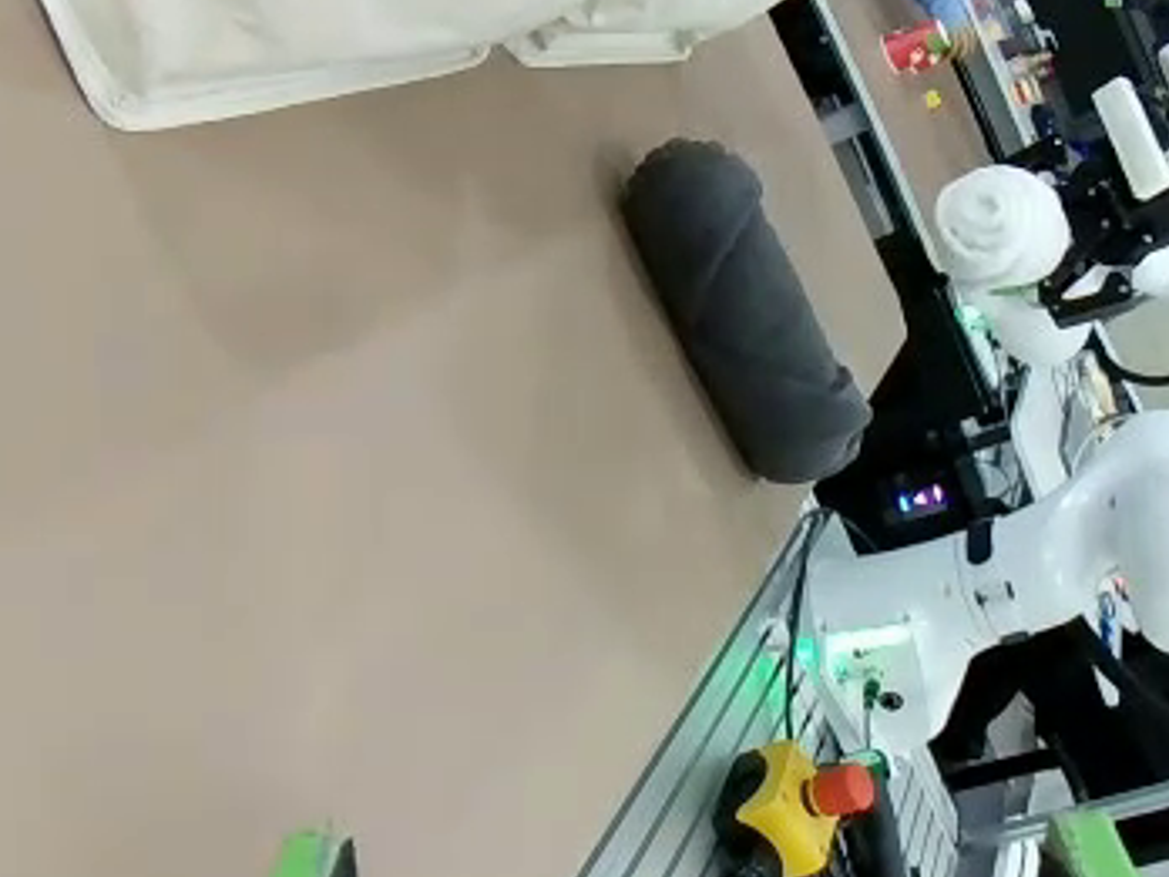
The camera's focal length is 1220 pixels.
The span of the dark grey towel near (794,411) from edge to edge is 8 cm.
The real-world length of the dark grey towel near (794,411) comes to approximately 21 cm.
